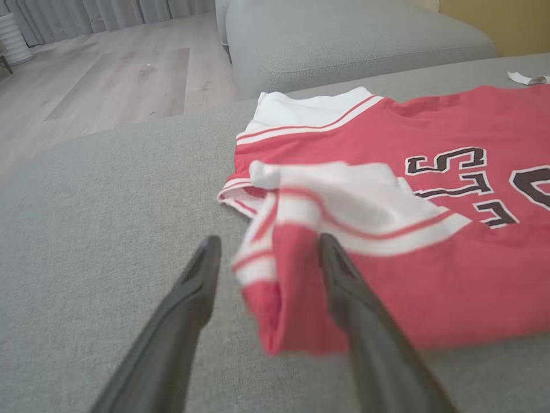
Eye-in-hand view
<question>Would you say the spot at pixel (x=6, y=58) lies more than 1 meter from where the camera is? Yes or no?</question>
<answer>yes</answer>
